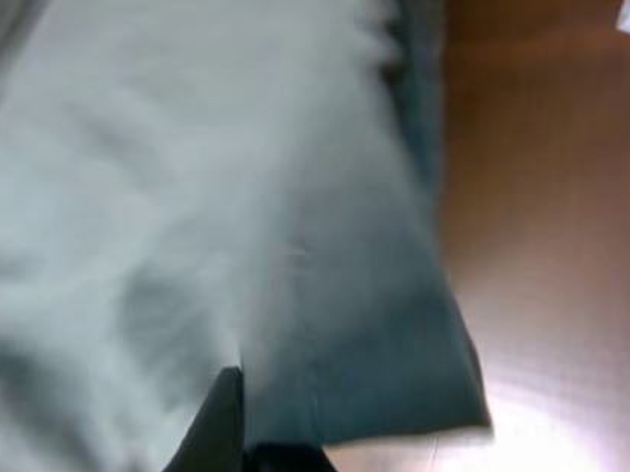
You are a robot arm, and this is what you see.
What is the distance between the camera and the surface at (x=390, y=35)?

27.3 centimetres.

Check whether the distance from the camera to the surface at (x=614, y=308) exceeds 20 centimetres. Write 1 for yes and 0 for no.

1

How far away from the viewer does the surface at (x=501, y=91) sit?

26.1 centimetres.

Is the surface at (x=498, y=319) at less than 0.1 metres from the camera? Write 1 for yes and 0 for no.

0

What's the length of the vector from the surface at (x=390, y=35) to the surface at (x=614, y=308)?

17.4 centimetres.

